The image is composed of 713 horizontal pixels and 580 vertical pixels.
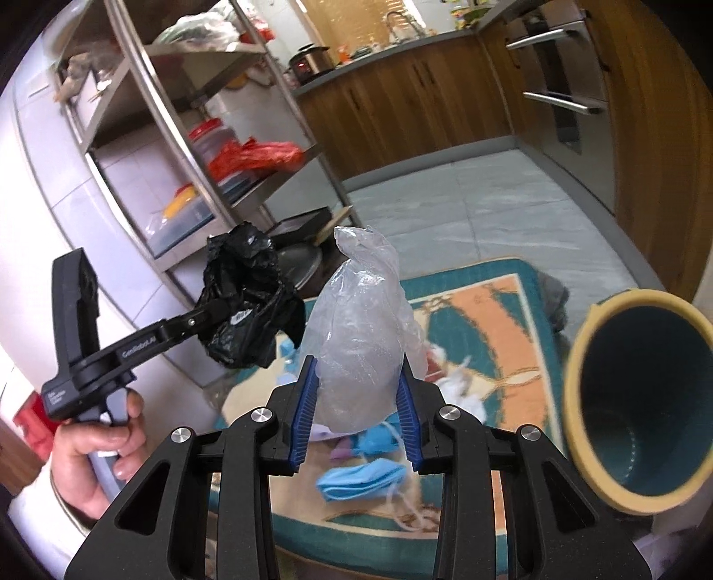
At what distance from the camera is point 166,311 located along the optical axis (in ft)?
2.13

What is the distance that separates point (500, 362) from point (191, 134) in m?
1.01

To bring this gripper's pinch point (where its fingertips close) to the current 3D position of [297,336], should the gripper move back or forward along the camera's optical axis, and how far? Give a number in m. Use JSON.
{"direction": "forward", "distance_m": 0.086}

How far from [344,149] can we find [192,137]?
1.08 m

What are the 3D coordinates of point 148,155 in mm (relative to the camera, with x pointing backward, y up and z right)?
(-594, 441, -662)

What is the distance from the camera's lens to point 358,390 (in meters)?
0.12

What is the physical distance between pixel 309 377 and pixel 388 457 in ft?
0.71

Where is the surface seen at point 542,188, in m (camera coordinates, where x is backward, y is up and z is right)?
(-0.890, 0.443, 0.772)

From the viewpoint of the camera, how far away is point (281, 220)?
3.599 ft

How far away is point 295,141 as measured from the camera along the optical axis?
55.80 inches

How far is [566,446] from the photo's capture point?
0.568 feet

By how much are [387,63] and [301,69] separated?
565 mm

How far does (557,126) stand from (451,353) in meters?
0.94

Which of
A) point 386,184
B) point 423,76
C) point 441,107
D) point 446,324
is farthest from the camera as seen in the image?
point 386,184

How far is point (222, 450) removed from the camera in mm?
65

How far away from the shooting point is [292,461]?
0.214 feet

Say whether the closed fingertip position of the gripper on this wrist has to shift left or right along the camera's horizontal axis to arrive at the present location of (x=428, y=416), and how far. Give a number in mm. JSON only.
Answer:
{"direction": "right", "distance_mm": 22}

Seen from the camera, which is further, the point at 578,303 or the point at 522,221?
the point at 522,221

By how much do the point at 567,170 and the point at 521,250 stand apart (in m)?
0.43

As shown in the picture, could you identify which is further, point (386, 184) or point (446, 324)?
point (386, 184)

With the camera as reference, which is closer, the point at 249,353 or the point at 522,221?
the point at 249,353

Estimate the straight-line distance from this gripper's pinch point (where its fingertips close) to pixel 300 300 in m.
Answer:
0.10

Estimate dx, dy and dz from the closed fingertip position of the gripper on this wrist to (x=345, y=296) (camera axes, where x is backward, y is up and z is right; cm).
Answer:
(-0.4, 3.6, -0.7)

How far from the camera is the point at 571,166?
65.9 centimetres

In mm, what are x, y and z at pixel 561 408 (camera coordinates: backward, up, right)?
(-203, -114, 206)

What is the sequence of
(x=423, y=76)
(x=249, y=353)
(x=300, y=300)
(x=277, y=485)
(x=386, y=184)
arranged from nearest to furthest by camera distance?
(x=249, y=353)
(x=300, y=300)
(x=277, y=485)
(x=423, y=76)
(x=386, y=184)

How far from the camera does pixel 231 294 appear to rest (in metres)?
0.22
